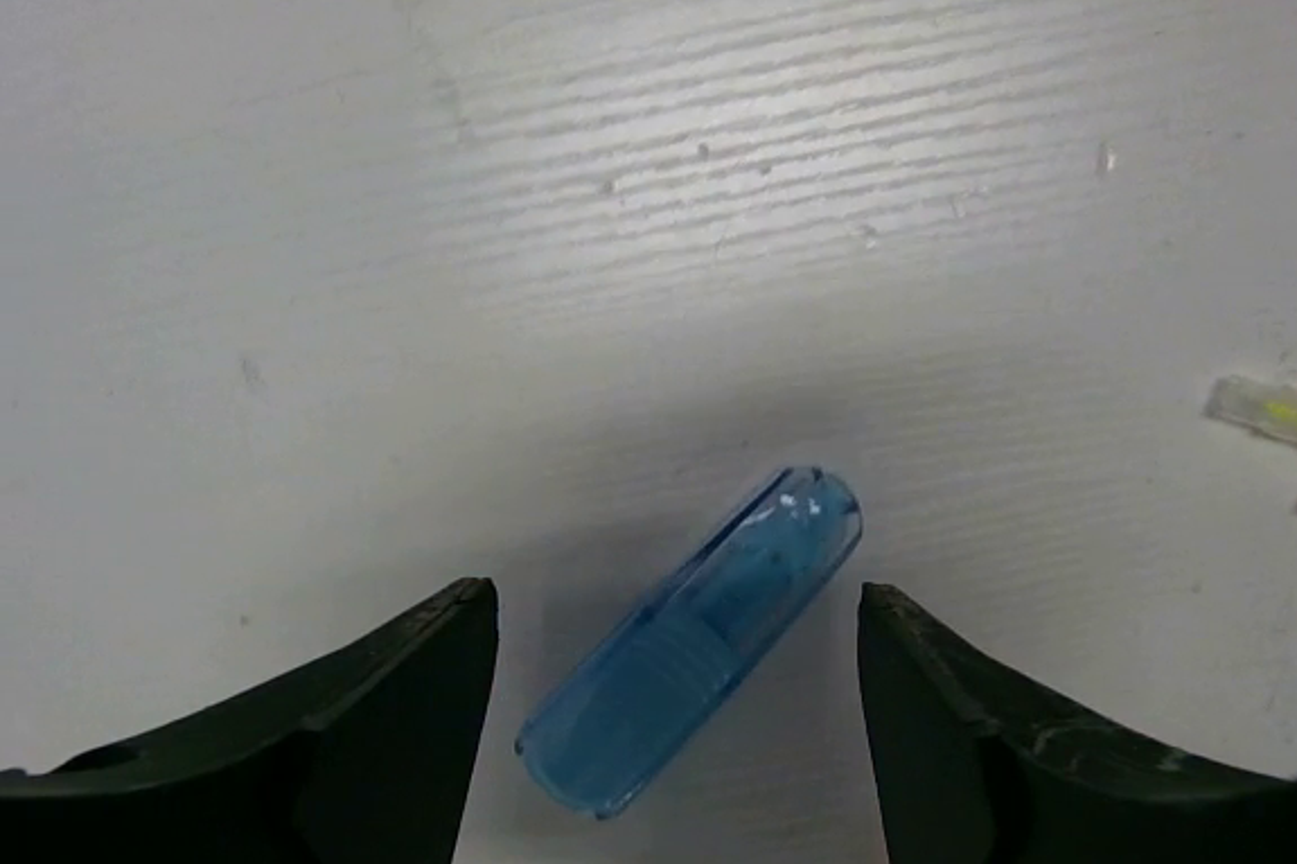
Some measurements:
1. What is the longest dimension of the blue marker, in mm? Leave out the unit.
85
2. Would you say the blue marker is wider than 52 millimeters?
No
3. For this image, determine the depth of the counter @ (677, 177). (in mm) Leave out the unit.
164
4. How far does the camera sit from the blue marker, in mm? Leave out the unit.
171
